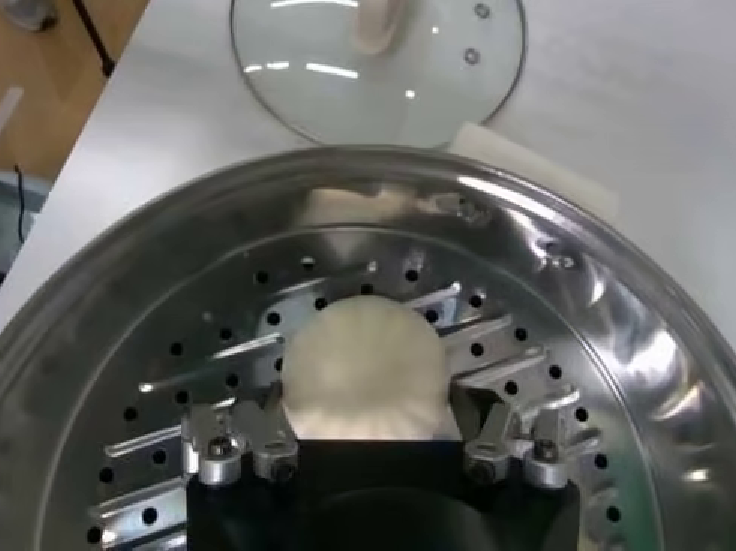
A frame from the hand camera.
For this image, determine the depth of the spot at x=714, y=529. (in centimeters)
19.5 cm
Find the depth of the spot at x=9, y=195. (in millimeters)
969 mm
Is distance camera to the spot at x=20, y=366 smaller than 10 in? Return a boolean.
True
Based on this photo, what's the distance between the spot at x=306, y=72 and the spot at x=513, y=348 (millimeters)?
329 mm
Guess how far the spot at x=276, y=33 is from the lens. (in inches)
18.3 in
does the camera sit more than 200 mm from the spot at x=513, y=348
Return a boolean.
True
